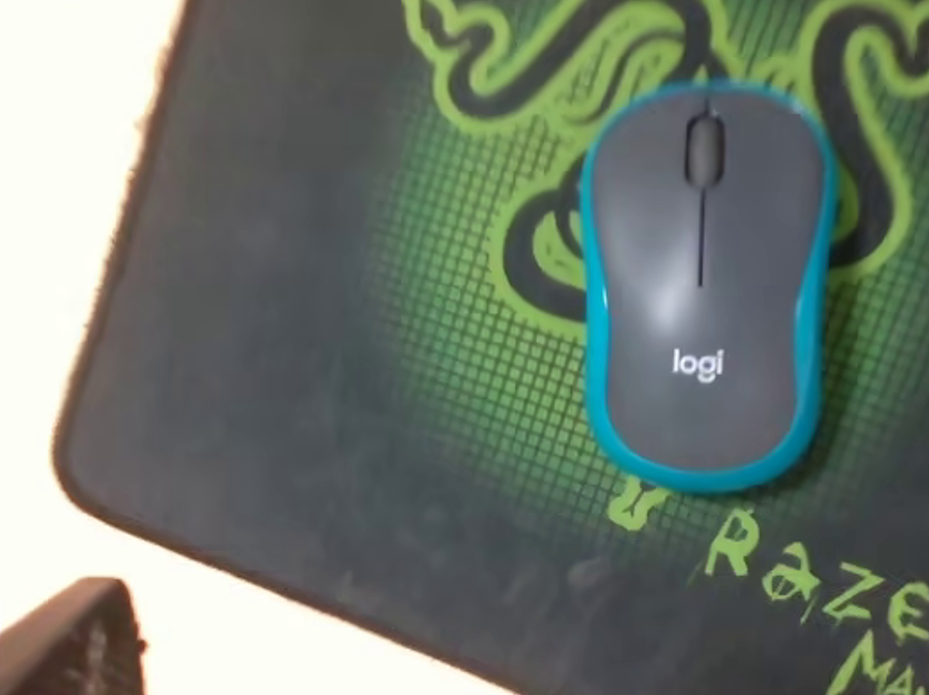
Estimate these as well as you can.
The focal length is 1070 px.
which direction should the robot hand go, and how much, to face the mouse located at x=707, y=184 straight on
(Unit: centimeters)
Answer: right 4 cm and up 2 cm
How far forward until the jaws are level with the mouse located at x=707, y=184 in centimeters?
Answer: 15 cm
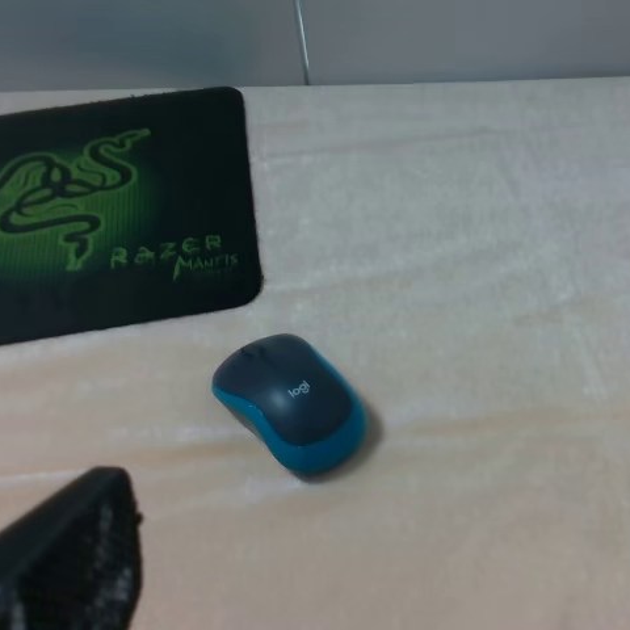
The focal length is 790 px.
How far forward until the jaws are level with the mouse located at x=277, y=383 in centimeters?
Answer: 26 cm
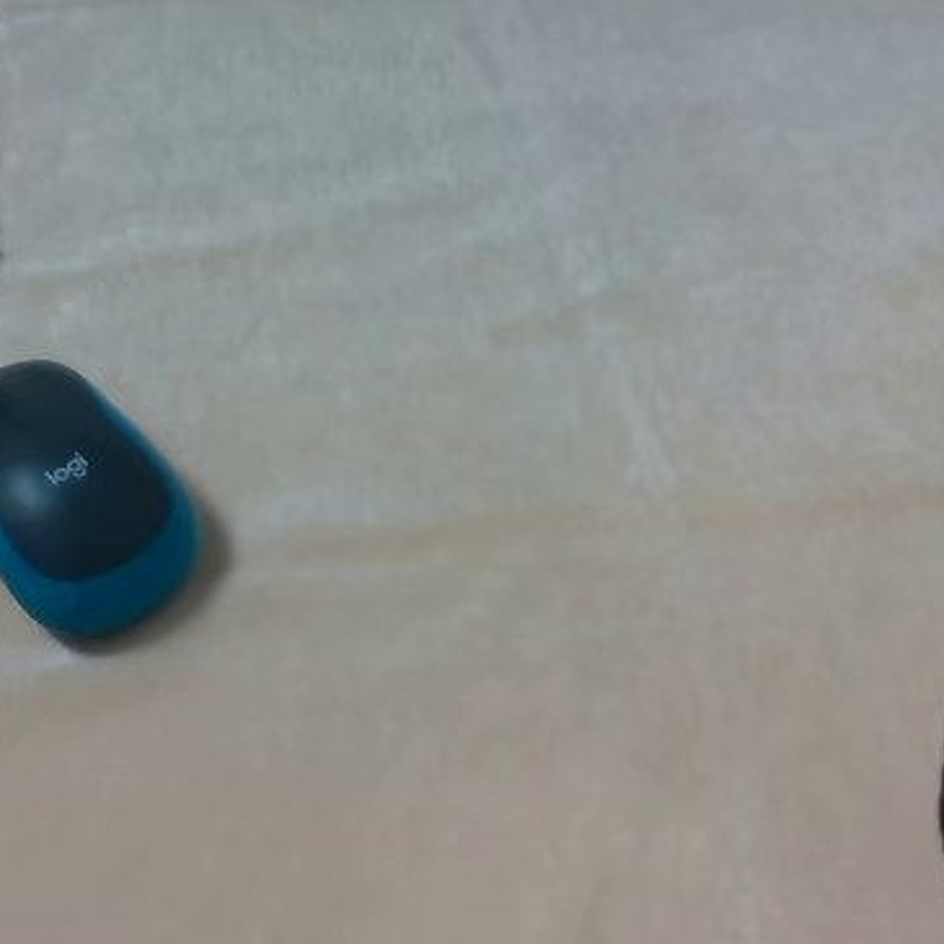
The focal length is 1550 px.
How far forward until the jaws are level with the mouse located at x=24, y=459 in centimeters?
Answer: 26 cm
